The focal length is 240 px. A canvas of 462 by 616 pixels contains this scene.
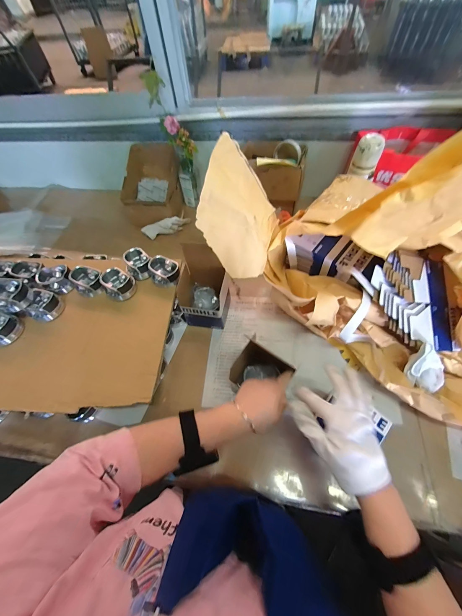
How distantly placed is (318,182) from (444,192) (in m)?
0.533

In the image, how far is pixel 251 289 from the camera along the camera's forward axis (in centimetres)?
68.9

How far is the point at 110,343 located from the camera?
0.547m

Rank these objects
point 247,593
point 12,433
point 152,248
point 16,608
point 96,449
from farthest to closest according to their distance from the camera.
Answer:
point 152,248 > point 12,433 > point 96,449 > point 247,593 > point 16,608

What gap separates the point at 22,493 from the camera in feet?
0.740

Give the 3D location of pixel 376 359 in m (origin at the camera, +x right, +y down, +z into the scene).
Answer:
(0.303, 0.108, 0.510)

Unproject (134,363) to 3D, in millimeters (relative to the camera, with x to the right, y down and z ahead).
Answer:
(-202, 116, 513)

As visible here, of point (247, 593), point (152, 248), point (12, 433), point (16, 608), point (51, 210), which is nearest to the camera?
point (16, 608)

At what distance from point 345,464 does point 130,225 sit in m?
0.856

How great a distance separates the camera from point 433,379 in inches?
18.64

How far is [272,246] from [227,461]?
44.3 cm

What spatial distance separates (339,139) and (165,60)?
1.663 feet

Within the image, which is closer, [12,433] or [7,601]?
[7,601]

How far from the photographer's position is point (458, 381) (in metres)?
0.496

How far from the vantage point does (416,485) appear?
0.428m

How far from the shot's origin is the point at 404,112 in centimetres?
63.7

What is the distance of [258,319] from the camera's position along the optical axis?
2.085 ft

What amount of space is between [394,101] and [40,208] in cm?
116.1

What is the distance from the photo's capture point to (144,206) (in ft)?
2.531

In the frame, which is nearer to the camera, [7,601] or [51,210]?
[7,601]

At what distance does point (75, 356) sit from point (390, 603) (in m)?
0.608

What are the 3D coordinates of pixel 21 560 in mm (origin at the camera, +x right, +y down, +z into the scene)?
(-147, 176, 171)

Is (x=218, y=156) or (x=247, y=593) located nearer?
(x=247, y=593)
